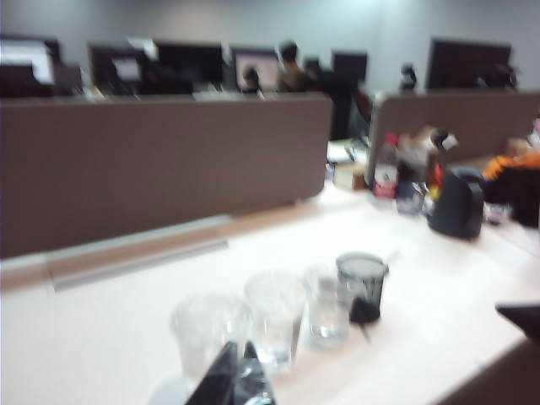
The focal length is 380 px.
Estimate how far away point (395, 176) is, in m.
1.166
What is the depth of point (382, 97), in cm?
122.9
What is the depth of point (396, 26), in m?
5.154
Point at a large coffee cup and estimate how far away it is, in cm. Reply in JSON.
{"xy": [207, 333], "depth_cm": 41.8}
